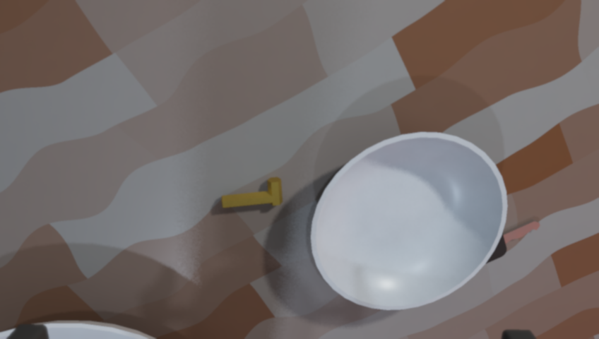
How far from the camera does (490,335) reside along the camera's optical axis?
1.107 ft

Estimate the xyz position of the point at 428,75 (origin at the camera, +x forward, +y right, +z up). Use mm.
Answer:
(248, 75, 55)

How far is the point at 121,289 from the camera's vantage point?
0.905 ft

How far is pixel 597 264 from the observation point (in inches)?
12.73

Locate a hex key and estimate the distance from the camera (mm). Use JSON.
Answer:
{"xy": [256, 197], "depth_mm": 255}

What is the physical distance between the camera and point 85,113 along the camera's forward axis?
0.755 ft

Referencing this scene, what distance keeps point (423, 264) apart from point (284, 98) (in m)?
0.15

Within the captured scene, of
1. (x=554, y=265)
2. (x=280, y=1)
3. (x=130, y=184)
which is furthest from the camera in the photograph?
(x=554, y=265)

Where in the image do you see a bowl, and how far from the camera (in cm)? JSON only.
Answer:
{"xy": [409, 220], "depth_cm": 28.0}

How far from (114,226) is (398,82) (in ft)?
0.62

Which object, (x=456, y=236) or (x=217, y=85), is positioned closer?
(x=217, y=85)

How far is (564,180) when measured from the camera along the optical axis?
28.9 cm

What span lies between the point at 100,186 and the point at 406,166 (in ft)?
0.60

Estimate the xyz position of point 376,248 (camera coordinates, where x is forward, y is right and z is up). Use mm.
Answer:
(285, 52, -53)

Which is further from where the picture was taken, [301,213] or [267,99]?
[301,213]

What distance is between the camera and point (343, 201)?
0.27 m

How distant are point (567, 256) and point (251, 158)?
247 millimetres

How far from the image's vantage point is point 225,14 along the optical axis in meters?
0.22

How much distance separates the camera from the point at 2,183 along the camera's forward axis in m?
0.24
